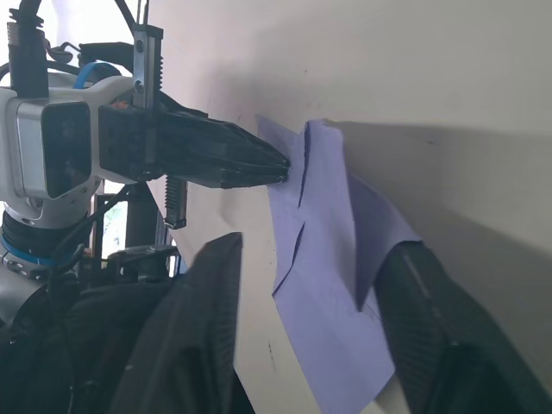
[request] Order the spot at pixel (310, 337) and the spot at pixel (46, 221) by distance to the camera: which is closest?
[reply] spot at pixel (310, 337)
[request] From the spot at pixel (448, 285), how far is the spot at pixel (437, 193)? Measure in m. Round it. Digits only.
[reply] 0.04
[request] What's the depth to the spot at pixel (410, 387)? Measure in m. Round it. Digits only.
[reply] 0.07
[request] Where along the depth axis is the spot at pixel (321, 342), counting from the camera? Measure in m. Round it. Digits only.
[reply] 0.13
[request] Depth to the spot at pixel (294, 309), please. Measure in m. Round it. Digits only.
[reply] 0.15
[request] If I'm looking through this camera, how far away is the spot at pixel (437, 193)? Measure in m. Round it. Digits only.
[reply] 0.10
